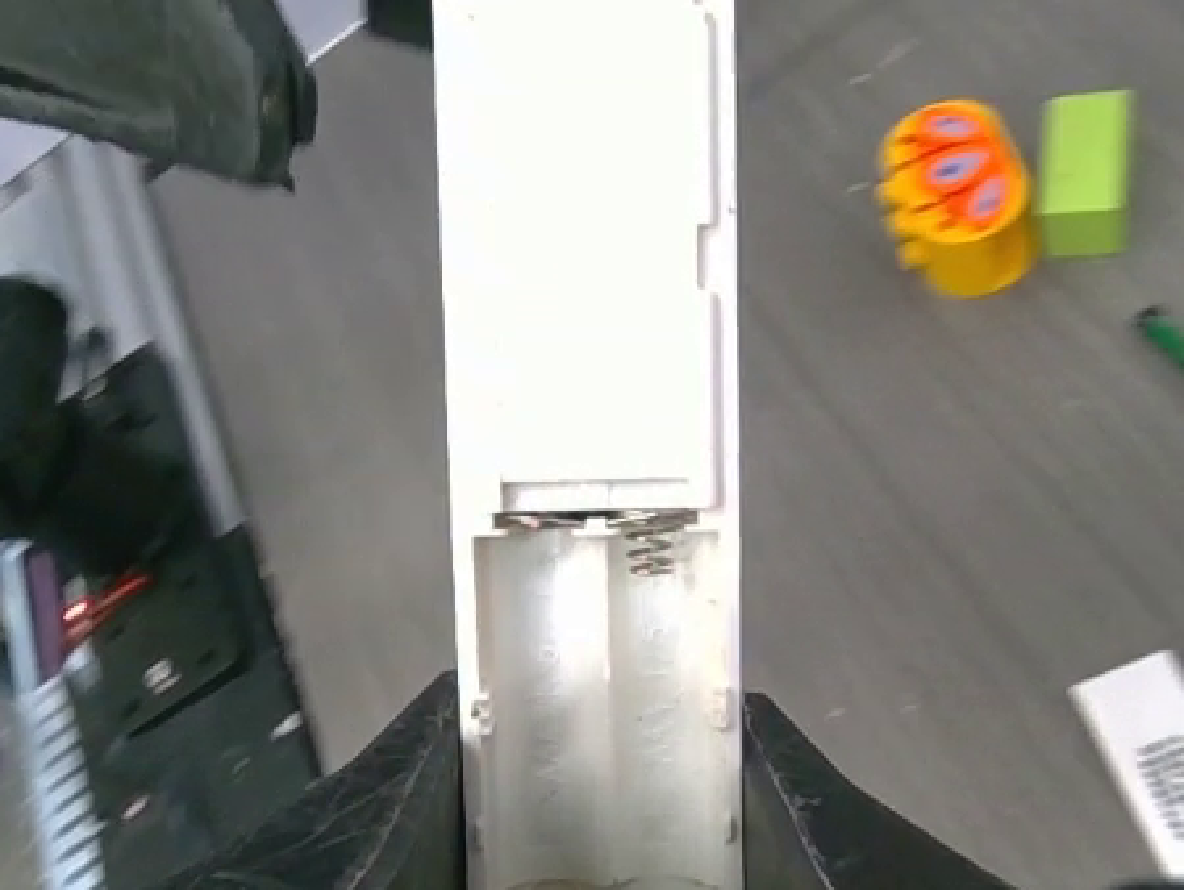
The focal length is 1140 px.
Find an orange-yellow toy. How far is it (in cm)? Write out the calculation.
Pixel: (959, 183)
Edges: (932, 107), (983, 295)
Span in pixels = sqrt((983 - 932)**2 + (295 - 107)**2) = 195 px
Physical span ~ 6.9 cm
Depth = focal length * physical span / span in pixels = 1140 * 6.9 / 195 = 40.3 cm
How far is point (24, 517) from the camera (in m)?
0.44
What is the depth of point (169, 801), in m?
0.45
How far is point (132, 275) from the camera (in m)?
0.60
